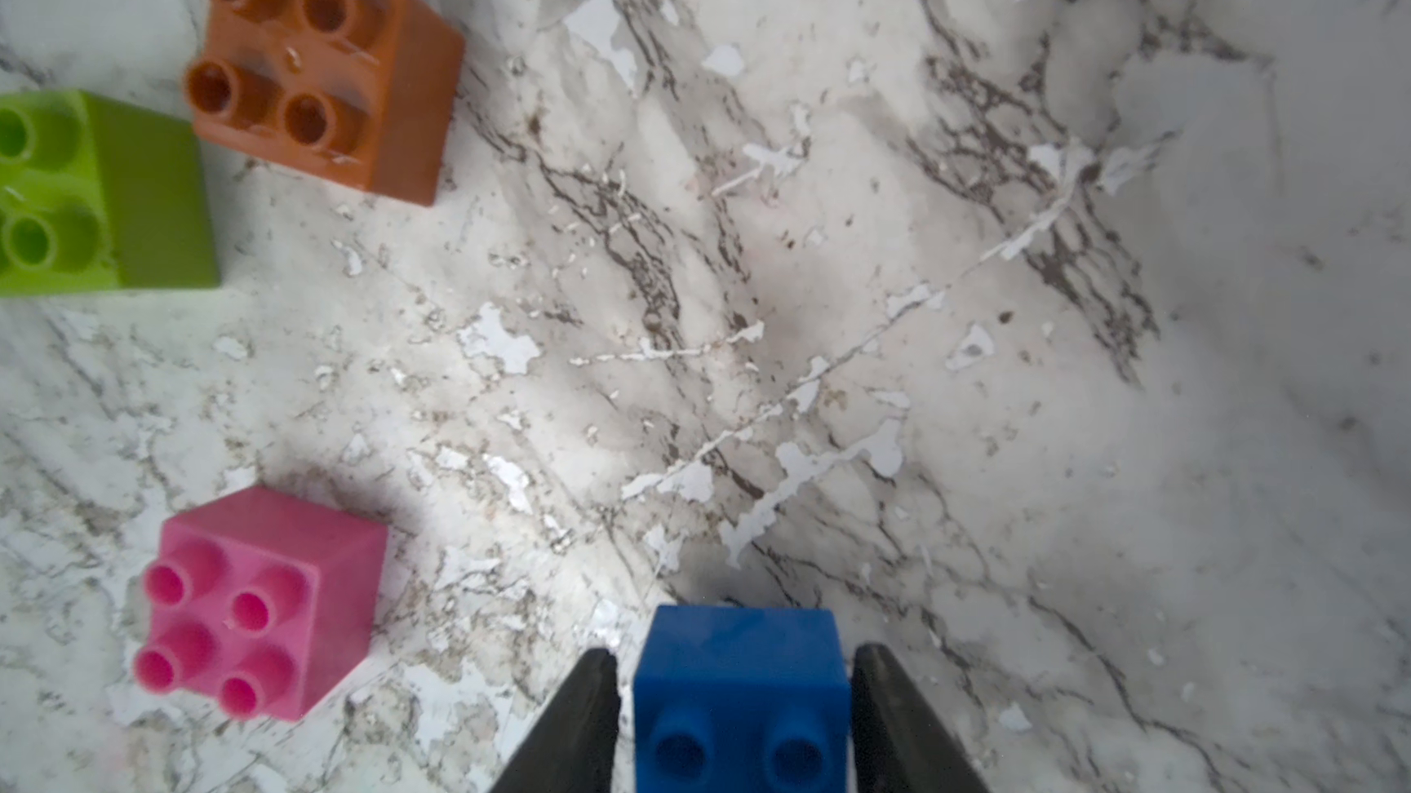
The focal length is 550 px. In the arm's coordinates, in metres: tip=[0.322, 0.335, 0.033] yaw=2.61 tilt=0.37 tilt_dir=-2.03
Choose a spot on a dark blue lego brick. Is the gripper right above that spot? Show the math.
Dark blue lego brick: pixel (741, 675)
Spot straight below the gripper: (724, 685)
Error right in the image ≈ 0.003 m
Error up in the image ≈ 0.011 m
Image right, in the arm's axes = (cos(yaw), sin(yaw)) = (cos(2.61), sin(2.61)) = (-0.862, 0.507)
Image up, in the arm's axes = (-sin(yaw), cos(yaw)) = (-0.507, -0.862)
Move = error right × image right + error up × image up = 0.003 × (-0.862, 0.507) + 0.011 × (-0.507, -0.862) = (-0.008, -0.008) m
Goal = tip + move = (0.322, 0.335) + (-0.008, -0.008) = (0.314, 0.327) m
Distance to move = √((-0.008)² + (-0.008)²) = 0.011 m
Lined up (within 0.02 m)? 0.011 < 0.02, so yes
